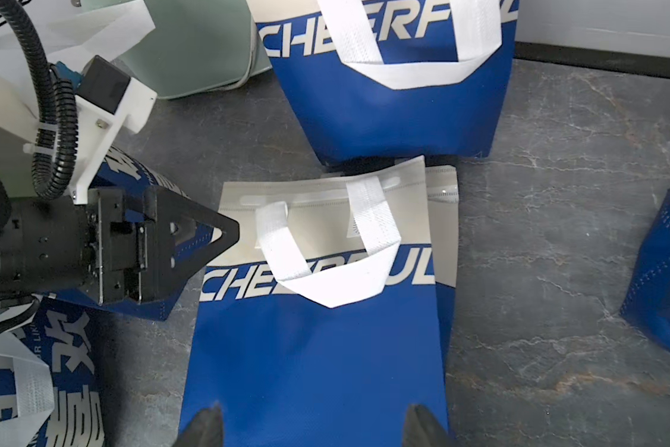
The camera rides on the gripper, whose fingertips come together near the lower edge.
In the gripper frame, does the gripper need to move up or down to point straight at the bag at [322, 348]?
down
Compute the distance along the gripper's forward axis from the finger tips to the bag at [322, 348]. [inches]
5.4
